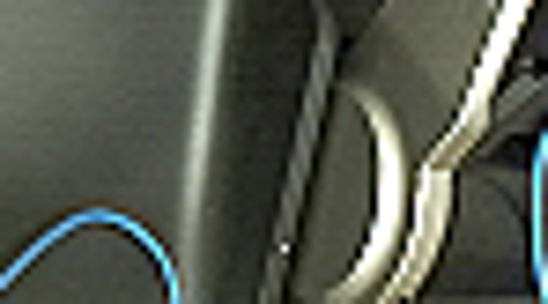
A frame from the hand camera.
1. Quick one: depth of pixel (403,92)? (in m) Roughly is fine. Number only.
0.27
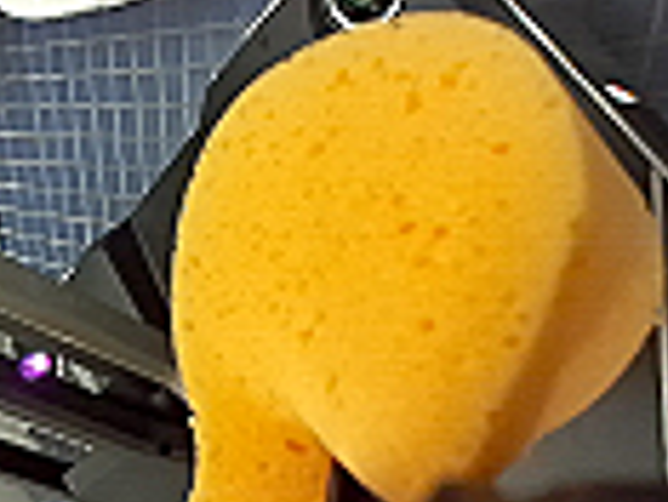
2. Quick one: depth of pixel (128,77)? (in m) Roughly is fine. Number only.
0.80
